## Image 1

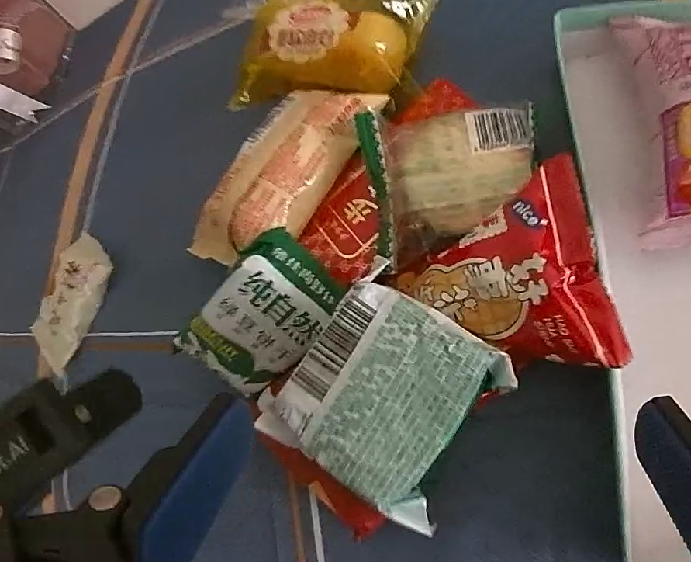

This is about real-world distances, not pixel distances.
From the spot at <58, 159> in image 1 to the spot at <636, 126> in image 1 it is 44.9cm.
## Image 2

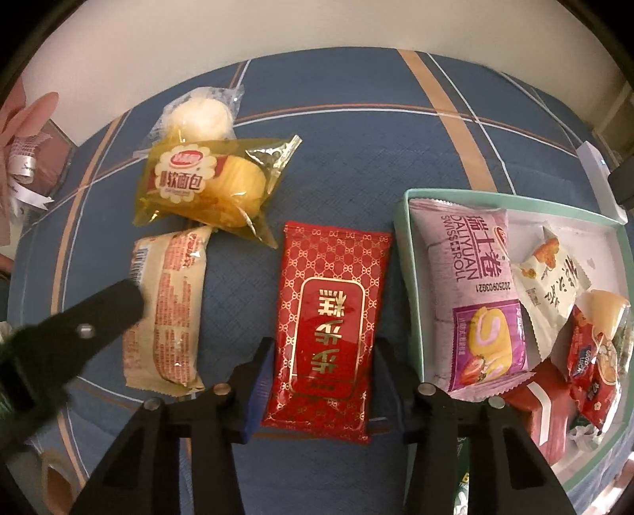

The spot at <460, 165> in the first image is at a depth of 17.0cm.
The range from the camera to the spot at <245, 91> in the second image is 16.1cm.
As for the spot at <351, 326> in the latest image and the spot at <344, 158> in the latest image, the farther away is the spot at <344, 158> in the latest image.
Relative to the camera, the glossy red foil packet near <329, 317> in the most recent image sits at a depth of 10.1cm.
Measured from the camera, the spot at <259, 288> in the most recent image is 11.5cm away.
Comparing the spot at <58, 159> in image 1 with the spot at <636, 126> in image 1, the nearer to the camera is the spot at <636, 126> in image 1.
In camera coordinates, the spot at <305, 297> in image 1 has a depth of 16.6cm.
